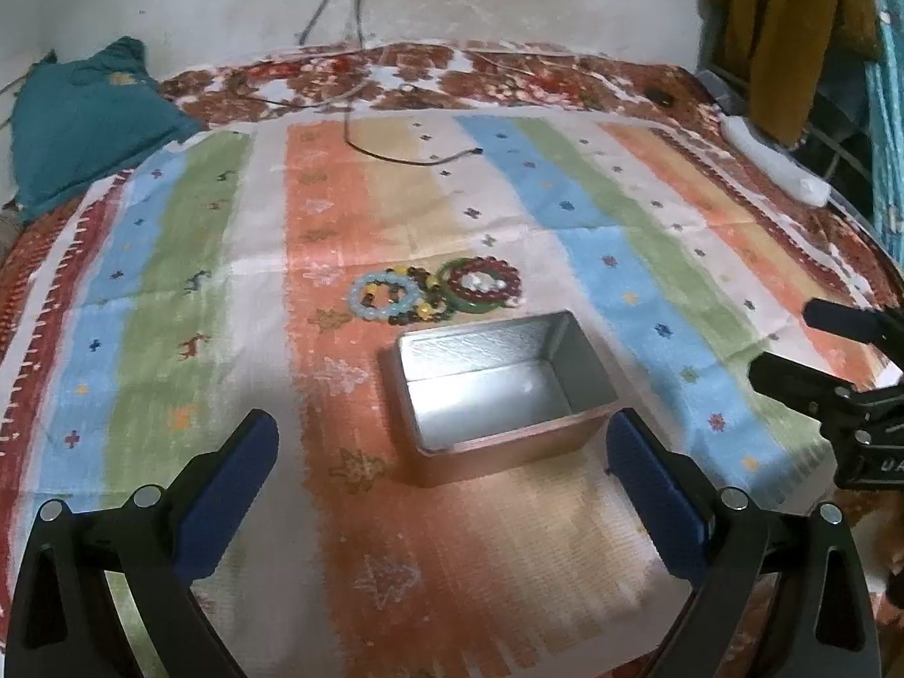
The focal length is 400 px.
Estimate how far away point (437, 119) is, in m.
0.715
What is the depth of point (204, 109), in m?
0.694
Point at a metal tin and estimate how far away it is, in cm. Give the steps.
Position in the image: (492, 397)
Edge pixels: (494, 321), (522, 463)
Span in the image = √((522 − 494)² + (463 − 321)²) = 145 px
True span ≈ 10.8 cm
Depth = focal length × true span ÷ span in the image = 400 × 10.8 ÷ 145 = 29.8 cm
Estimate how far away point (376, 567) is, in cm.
21.8
